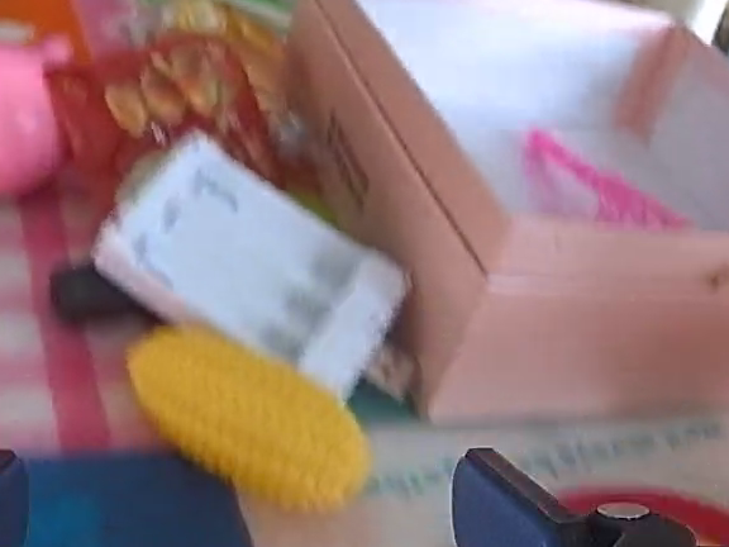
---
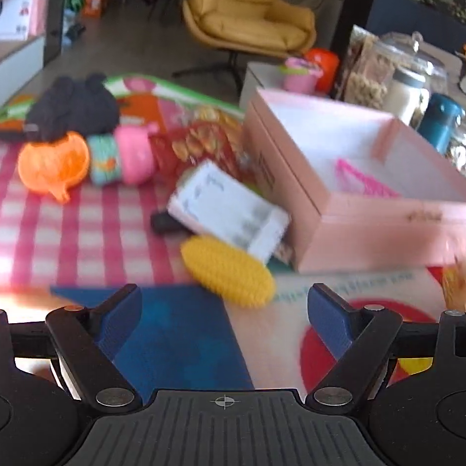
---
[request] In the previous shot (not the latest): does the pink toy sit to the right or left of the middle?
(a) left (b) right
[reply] a
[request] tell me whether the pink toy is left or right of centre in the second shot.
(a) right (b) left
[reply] b
